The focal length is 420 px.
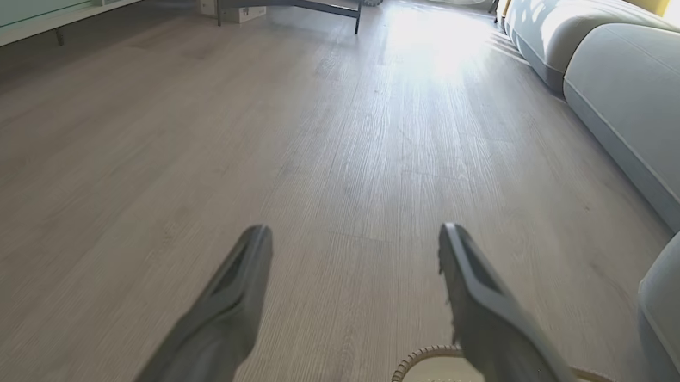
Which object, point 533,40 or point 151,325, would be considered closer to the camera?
point 151,325

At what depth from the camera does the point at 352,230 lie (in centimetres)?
88.4

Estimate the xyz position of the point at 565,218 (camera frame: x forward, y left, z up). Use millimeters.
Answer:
(994, -550, -69)

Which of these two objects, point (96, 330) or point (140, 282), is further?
point (140, 282)

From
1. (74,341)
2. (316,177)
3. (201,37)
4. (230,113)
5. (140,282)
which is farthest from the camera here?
(201,37)

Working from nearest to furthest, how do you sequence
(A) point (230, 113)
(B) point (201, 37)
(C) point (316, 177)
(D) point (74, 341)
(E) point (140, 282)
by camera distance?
1. (D) point (74, 341)
2. (E) point (140, 282)
3. (C) point (316, 177)
4. (A) point (230, 113)
5. (B) point (201, 37)

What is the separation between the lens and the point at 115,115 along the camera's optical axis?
121.3cm

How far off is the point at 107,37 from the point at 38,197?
1168mm

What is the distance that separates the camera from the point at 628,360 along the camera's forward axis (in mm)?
664

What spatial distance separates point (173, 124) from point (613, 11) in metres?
1.752

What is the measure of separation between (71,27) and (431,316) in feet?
6.455

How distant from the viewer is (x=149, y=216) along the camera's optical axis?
34.08 inches

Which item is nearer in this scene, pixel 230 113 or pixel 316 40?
pixel 230 113

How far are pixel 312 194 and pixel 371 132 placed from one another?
397 millimetres

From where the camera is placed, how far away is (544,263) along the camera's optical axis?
850 mm

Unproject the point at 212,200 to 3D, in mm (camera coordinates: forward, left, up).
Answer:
(928, 277, -19)

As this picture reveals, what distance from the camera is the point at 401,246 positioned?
33.69 inches

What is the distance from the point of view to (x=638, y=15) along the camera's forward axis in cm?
163.5

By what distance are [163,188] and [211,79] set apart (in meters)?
0.691

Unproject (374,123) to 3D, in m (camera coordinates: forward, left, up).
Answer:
(1.347, -0.111, 0.218)

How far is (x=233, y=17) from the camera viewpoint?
7.072 feet

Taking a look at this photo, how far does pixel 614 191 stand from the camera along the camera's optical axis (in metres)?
1.136

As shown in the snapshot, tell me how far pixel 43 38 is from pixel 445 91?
1.606 meters
